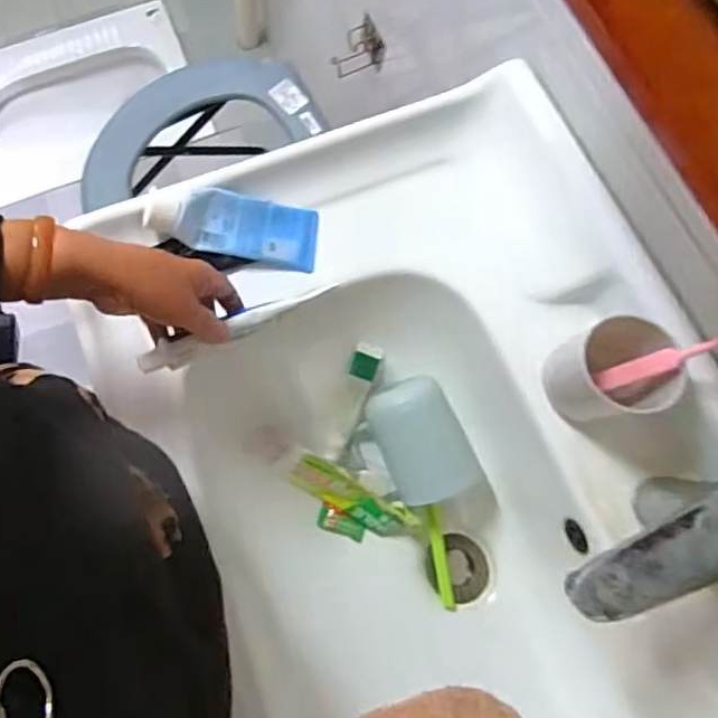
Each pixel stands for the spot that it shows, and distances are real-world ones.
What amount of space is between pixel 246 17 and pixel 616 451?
1.46 m

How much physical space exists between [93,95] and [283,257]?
1255 millimetres

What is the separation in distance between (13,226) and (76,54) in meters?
1.41

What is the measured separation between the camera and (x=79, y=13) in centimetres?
156.0

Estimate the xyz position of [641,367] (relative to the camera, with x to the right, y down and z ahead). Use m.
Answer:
(0.206, -0.001, 0.570)

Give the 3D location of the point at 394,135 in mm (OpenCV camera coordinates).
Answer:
(33, -216, 639)

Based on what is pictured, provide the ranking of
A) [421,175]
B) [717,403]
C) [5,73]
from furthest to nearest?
[5,73], [421,175], [717,403]

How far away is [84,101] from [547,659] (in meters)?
1.51

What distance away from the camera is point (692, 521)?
1.705 feet

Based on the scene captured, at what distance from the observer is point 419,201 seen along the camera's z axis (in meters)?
0.67

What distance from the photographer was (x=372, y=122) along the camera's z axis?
0.64 metres

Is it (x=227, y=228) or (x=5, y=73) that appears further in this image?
(x=5, y=73)

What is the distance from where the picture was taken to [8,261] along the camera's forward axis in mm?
397

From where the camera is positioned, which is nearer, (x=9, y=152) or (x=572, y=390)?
(x=572, y=390)

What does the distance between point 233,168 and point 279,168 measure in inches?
1.72

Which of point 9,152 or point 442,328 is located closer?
point 442,328

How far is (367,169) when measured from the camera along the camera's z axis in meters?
0.65

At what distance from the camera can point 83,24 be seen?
1.51 metres

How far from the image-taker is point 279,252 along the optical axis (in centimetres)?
62.2

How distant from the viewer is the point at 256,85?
3.342 ft

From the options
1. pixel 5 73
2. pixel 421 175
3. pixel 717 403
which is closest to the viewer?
pixel 717 403

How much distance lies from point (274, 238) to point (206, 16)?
1325mm

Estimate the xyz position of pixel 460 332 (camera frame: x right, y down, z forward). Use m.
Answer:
(0.091, -0.031, 0.685)
